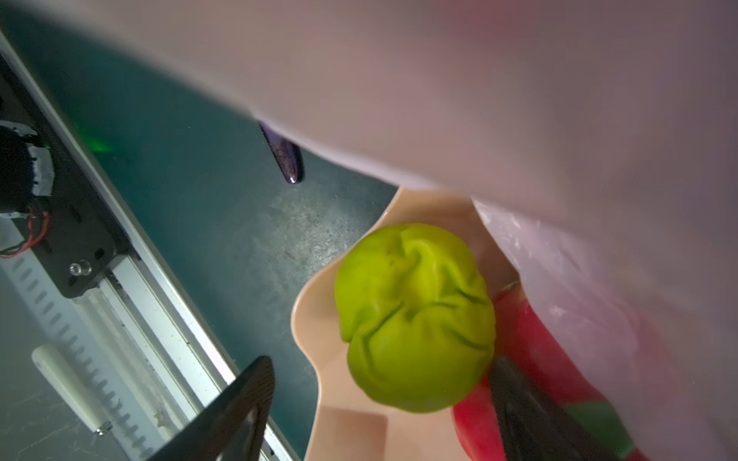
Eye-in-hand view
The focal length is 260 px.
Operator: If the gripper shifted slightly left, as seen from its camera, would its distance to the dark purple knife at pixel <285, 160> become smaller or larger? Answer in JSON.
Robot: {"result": "smaller"}
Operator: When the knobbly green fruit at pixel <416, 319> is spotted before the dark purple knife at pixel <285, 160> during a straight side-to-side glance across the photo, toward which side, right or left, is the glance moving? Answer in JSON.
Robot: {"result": "left"}
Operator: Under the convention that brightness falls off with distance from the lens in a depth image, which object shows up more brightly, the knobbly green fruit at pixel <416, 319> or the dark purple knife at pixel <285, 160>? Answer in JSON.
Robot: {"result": "the knobbly green fruit"}
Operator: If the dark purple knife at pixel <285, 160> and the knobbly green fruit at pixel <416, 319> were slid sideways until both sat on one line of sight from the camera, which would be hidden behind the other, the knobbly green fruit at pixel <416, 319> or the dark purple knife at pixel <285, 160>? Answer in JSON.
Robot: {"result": "the dark purple knife"}
